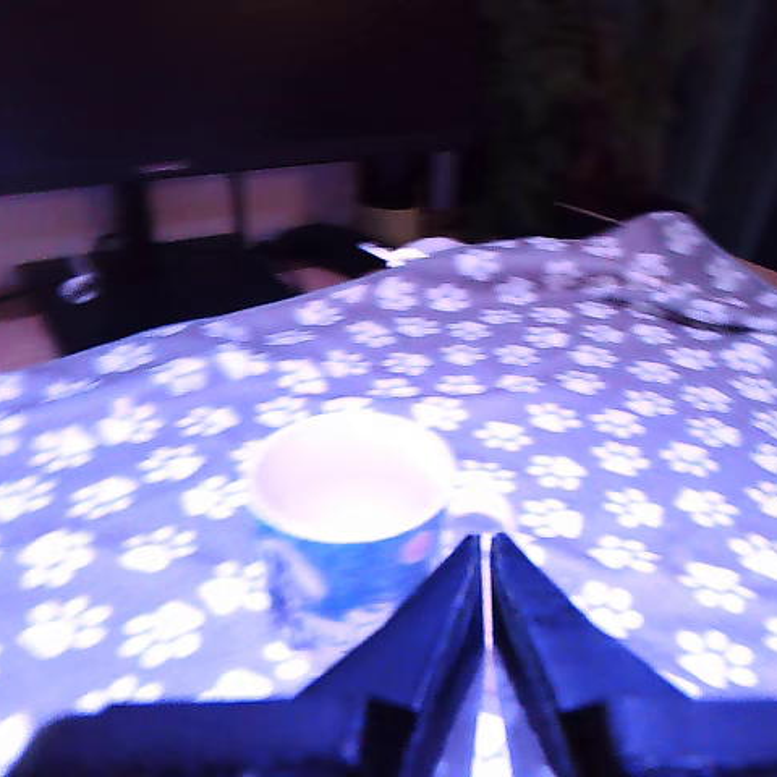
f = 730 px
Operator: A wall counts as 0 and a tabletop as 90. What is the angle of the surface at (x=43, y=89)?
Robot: ~2 deg.
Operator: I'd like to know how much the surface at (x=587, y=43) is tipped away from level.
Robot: ~87 deg.
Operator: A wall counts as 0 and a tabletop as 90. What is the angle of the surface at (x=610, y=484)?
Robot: ~90 deg.
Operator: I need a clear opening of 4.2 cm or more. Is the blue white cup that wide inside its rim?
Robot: Yes.
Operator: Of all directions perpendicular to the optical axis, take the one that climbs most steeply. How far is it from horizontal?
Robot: ~58 deg.
